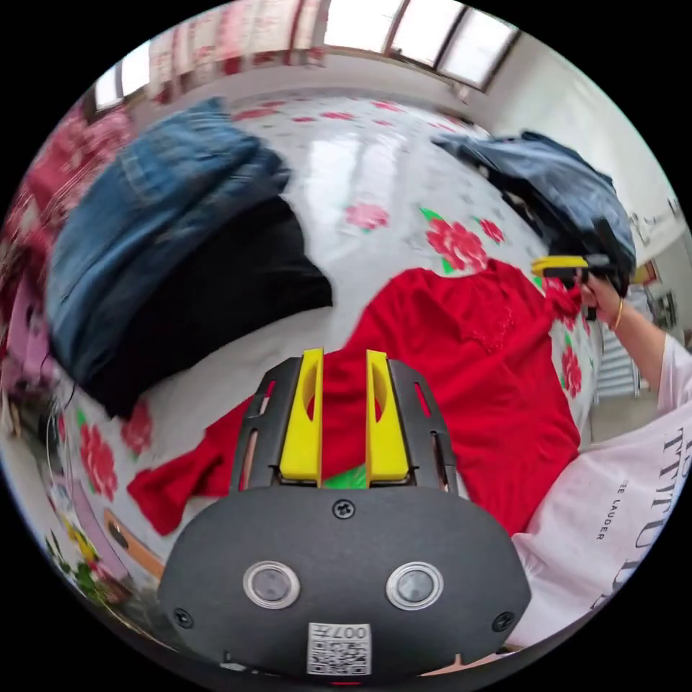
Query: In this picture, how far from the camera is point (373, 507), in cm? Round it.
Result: 5 cm
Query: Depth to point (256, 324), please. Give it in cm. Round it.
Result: 22 cm
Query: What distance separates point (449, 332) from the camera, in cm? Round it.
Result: 25 cm
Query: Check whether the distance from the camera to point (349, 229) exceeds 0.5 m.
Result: no
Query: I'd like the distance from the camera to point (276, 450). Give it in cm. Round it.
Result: 7 cm
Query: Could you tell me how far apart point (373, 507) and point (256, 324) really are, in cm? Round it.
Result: 22 cm
